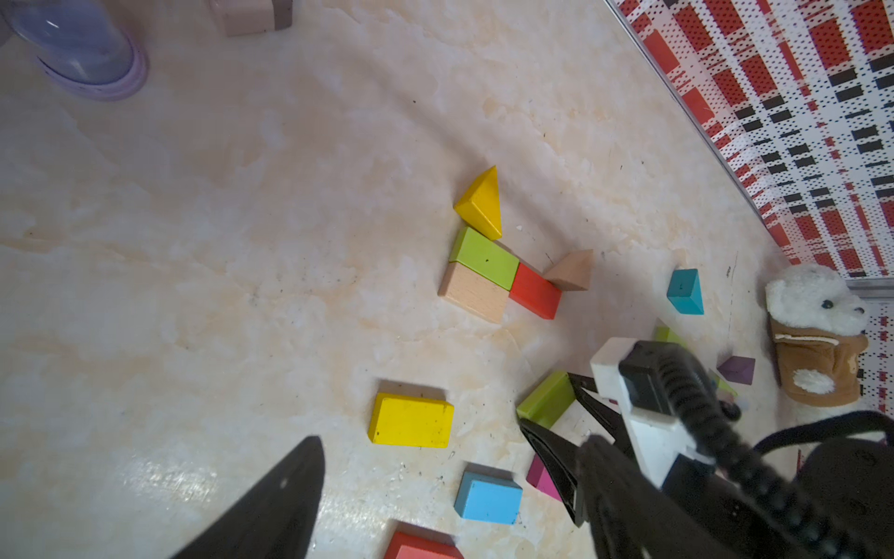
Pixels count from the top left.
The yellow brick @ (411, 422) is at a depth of 23.1 centimeters.
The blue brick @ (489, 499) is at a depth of 26.0 centimeters.
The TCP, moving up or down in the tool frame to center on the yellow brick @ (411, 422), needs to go 10.6 centimeters down.
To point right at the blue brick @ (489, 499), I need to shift 3.1 centimeters to the right and 18.4 centimeters down.
